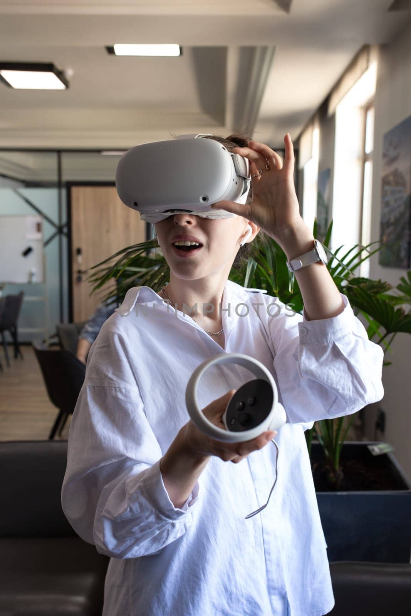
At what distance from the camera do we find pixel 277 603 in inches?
35.4

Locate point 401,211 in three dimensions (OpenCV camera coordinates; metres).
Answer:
(1.20, -0.59, 3.23)

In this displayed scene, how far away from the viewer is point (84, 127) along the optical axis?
304 inches

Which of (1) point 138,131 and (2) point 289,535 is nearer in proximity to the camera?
(2) point 289,535

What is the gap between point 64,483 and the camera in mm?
794

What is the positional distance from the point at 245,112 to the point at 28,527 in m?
5.31

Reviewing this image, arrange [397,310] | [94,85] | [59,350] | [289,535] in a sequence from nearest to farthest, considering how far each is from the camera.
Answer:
[289,535]
[397,310]
[59,350]
[94,85]

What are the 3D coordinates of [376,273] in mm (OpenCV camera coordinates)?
(1308, -267, 4035)

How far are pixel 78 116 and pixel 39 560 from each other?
6.89 meters

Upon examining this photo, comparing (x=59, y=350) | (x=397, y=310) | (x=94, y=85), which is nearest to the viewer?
(x=397, y=310)

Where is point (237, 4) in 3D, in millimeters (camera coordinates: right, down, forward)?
(193, -1855, 3215)

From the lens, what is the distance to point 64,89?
605 cm

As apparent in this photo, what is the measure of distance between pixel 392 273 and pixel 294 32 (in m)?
1.76

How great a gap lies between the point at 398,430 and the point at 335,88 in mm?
3273

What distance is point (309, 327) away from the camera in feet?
2.67

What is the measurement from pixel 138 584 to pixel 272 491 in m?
0.27

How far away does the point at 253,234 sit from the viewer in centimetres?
103

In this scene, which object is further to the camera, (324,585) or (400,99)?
(400,99)

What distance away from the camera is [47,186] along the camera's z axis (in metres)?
8.23

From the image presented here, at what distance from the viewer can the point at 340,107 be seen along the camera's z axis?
195 inches

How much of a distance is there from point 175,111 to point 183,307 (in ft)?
23.1

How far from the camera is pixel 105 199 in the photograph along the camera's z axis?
8344 millimetres

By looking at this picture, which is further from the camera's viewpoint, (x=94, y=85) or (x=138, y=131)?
(x=138, y=131)
